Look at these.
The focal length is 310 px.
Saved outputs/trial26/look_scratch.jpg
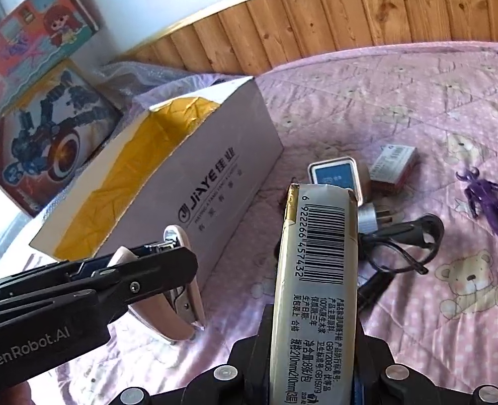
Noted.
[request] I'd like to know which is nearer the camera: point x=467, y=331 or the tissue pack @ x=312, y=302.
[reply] tissue pack @ x=312, y=302
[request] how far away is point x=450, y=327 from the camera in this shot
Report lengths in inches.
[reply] 6.9
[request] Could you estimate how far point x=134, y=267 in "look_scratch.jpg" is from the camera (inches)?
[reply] 5.2
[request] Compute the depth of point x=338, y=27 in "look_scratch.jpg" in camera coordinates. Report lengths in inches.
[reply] 24.5
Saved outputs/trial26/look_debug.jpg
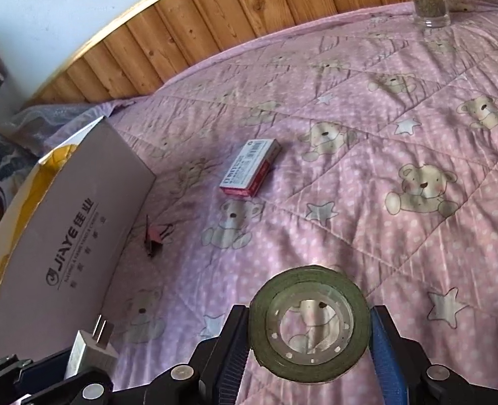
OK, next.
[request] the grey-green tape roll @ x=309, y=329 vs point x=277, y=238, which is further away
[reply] point x=277, y=238
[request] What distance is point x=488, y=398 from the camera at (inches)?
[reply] 2.0
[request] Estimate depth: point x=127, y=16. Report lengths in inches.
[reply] 24.2
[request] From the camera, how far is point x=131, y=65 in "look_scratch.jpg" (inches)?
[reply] 35.1
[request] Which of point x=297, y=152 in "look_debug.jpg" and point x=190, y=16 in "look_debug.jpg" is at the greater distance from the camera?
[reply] point x=190, y=16 in "look_debug.jpg"
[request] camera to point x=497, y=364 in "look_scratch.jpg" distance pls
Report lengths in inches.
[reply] 5.4
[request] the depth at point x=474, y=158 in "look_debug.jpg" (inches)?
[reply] 8.2
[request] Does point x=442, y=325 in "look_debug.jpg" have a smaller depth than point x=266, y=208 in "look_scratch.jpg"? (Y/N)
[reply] Y
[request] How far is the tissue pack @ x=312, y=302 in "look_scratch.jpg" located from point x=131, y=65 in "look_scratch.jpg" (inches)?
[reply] 40.2
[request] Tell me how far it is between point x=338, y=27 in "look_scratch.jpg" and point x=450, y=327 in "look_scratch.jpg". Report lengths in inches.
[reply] 26.5
